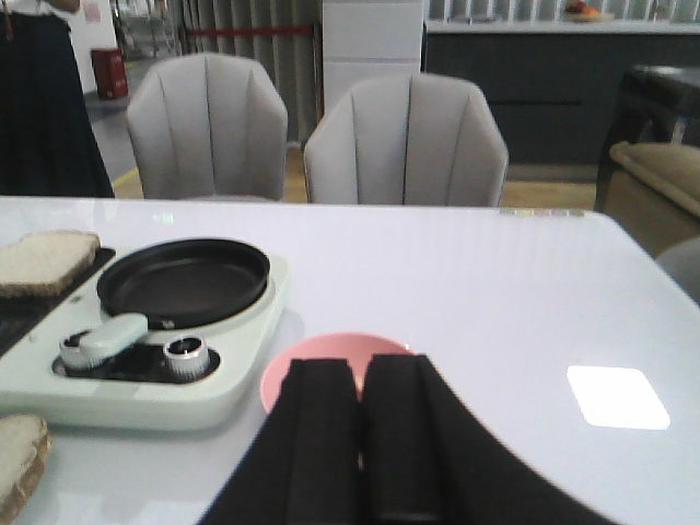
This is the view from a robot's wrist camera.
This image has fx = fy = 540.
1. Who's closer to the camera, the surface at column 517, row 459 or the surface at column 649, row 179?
The surface at column 517, row 459.
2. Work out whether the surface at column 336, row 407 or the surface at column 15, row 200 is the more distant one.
The surface at column 15, row 200.
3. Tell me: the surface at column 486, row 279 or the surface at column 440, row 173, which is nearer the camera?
The surface at column 486, row 279.
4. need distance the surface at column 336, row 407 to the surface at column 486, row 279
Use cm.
Around 61.9 cm.
